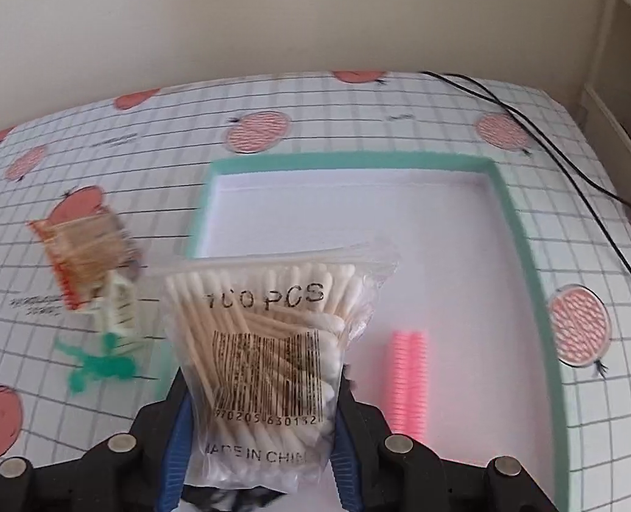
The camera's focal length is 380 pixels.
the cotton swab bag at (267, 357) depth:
95 mm.
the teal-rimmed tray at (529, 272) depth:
219 mm.
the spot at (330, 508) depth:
165 mm.
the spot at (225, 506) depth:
142 mm.
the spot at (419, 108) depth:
362 mm.
